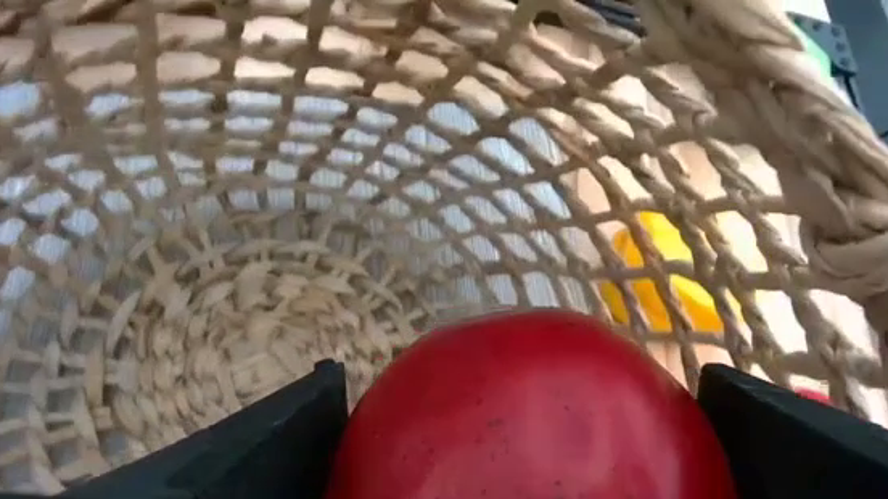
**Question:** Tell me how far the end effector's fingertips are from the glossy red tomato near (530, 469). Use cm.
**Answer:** approximately 3.5 cm

